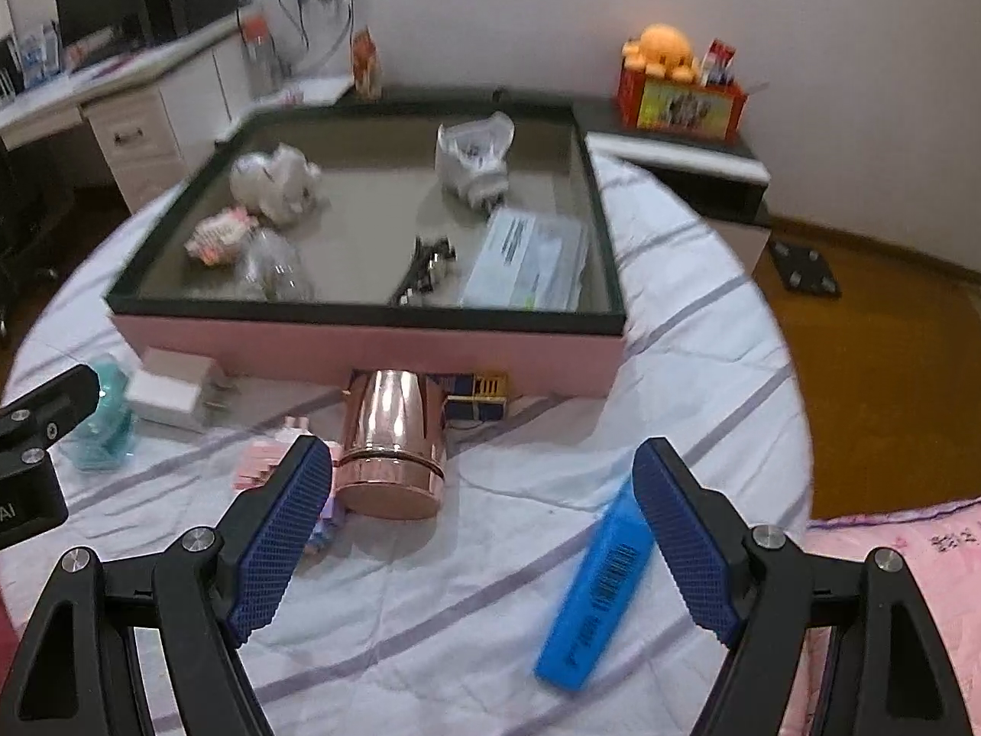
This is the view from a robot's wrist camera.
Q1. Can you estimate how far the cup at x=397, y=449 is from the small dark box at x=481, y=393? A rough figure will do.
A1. 55 millimetres.

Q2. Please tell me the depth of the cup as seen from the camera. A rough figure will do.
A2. 175 millimetres.

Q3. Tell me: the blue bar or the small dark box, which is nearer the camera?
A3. The blue bar.

